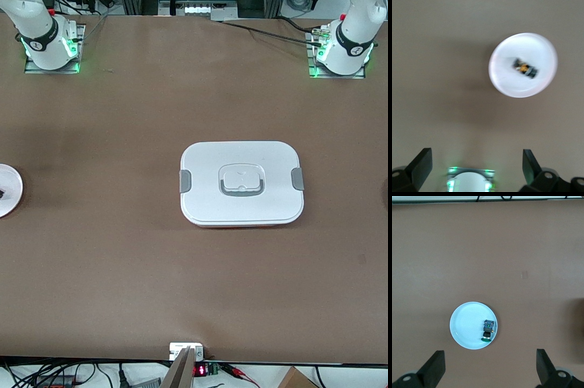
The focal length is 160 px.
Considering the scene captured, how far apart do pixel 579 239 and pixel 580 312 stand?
277 millimetres

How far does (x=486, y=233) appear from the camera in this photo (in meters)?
0.60

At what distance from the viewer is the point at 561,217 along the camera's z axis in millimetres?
564

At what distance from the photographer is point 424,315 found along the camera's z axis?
642 millimetres

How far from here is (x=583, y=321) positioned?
1.837ft

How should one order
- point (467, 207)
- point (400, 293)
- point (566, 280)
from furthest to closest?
point (400, 293)
point (467, 207)
point (566, 280)

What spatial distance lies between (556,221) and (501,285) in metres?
0.32

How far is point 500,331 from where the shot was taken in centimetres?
60.2

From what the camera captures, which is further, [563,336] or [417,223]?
[417,223]

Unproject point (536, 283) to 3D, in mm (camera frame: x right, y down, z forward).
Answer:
(187, -33, 581)

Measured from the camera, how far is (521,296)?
1.933 ft

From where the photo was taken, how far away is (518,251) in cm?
58.8

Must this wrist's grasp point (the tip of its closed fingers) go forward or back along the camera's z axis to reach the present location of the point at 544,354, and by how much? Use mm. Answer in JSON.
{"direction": "back", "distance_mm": 34}

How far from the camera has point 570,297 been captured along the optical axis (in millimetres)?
565

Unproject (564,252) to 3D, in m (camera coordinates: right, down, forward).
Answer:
(0.291, -0.150, 0.565)

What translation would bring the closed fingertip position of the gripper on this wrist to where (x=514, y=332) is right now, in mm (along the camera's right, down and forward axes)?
(100, 94, 431)

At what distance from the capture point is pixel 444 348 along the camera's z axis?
63.4cm

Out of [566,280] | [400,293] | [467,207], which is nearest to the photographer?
[566,280]

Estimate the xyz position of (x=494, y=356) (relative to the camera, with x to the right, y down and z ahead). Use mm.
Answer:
(27, 255, 607)

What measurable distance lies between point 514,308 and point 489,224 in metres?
0.34

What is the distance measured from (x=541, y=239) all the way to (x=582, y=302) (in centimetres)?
28.7

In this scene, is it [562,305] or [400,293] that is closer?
[562,305]

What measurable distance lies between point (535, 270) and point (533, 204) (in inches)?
9.97

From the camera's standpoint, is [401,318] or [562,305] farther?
[401,318]

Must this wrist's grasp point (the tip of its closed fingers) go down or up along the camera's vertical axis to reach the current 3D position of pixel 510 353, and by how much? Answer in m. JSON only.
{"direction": "down", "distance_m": 0.175}

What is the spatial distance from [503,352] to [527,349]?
9.3 cm

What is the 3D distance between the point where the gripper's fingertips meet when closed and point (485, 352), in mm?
481
